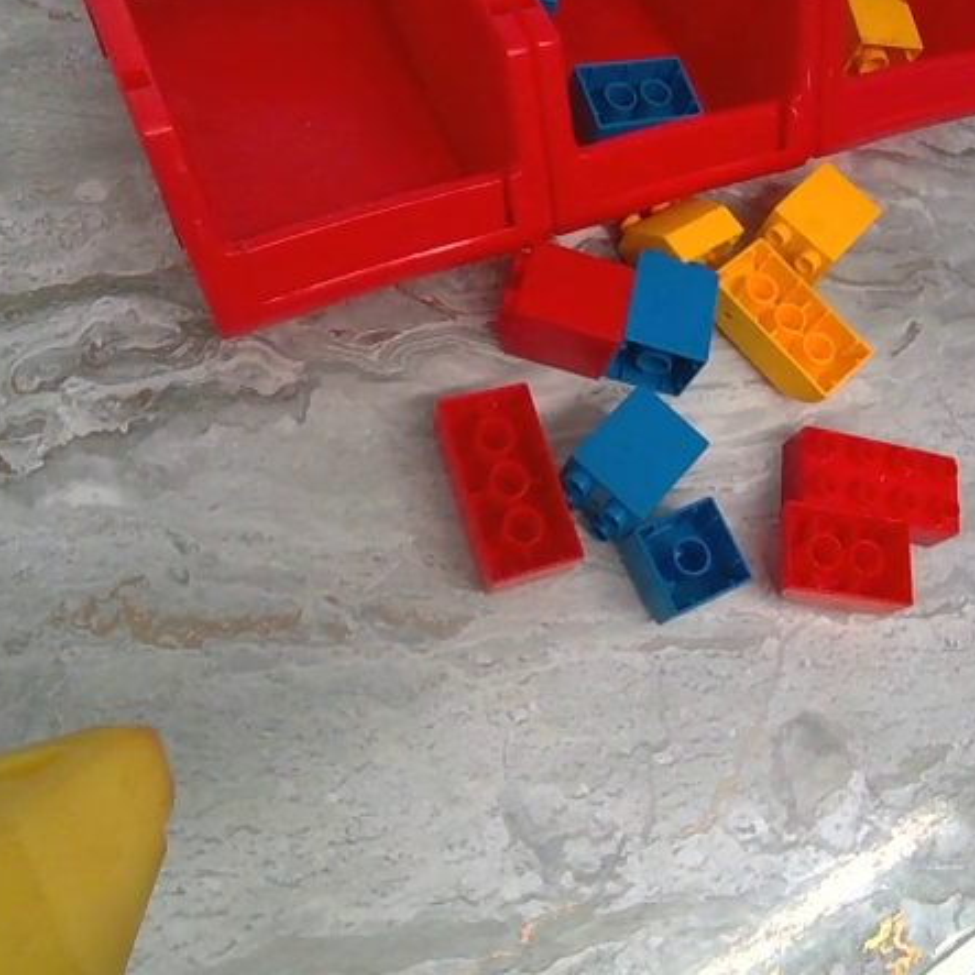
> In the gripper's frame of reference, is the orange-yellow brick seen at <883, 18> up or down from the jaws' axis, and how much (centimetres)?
The gripper should go 8.0 centimetres up.
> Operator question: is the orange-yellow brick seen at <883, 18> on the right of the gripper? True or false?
true
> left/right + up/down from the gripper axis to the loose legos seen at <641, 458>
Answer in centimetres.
Move 1.5 centimetres to the right and 5.5 centimetres down.
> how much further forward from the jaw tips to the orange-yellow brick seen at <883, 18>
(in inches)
14.4 inches forward.
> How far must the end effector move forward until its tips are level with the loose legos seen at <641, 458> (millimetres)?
About 188 millimetres along the axis.
